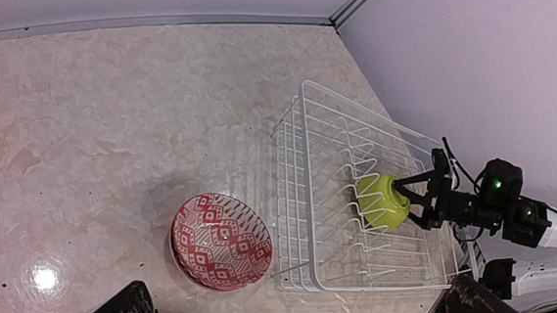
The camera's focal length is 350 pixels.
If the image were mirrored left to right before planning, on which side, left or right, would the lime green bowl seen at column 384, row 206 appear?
left

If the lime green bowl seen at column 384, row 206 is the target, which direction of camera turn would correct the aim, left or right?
right

